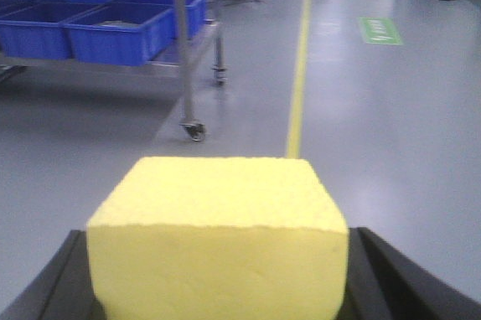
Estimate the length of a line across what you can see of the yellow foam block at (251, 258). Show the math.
Actual size ≈ 5.3 cm
Endpoints: (89, 258), (347, 258)
Size in the image = 347 − 89 = 258 px
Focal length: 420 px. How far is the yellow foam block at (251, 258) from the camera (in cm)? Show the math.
Depth = focal length × actual size ÷ size in the image = 420 × 5.3 ÷ 258 = 8.6 cm
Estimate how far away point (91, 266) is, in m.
0.086
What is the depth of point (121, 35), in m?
1.730
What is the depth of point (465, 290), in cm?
123.2
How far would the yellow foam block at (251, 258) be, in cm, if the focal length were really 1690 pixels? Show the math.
Depth = focal length × actual size ÷ size in the image = 1690 × 5.3 ÷ 258 = 34.7 cm
